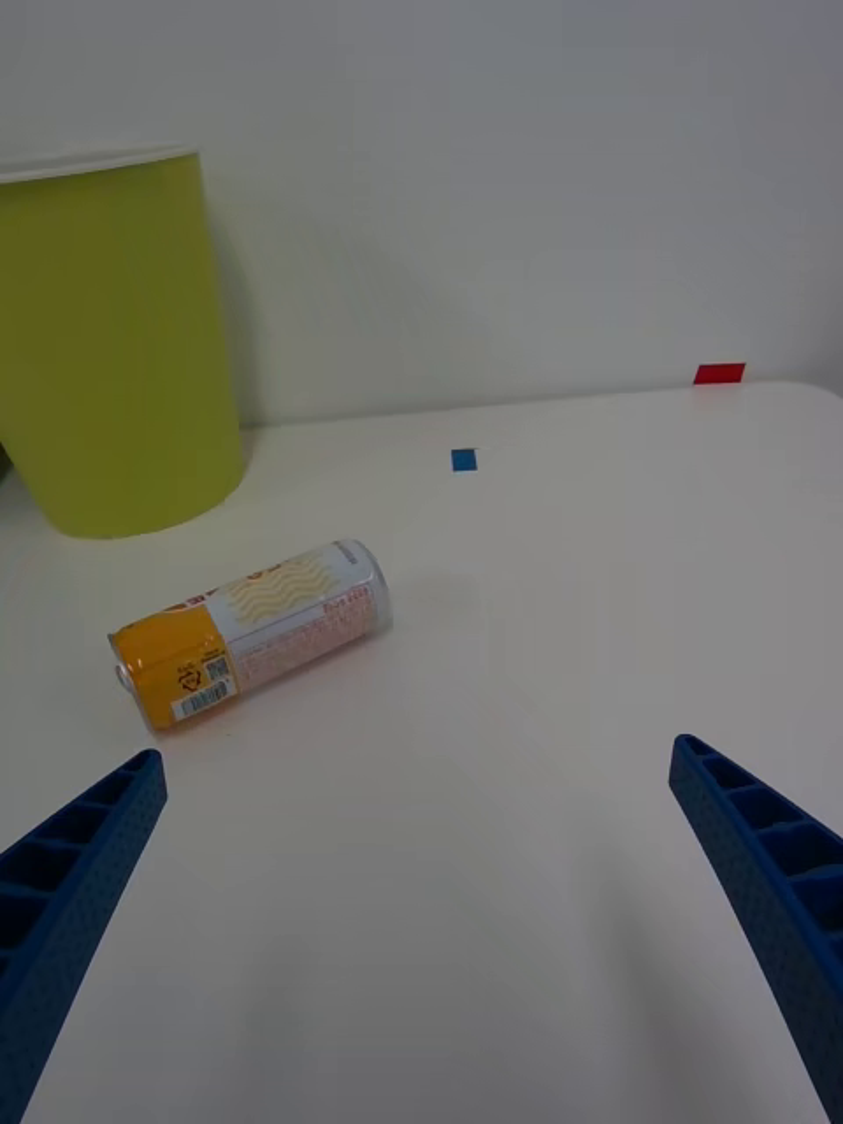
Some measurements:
(1) The can — how wide is it in reality?
Solution: approx. 5.4 centimetres
(2) Which is further off, the light green bin or the can?
Solution: the light green bin
(3) How big is the can along its longest side?
Solution: approx. 13.2 centimetres
(4) What is the Euclidean distance between the light green bin at (120, 345) and the can at (248, 631)?
Solution: approx. 20.8 centimetres
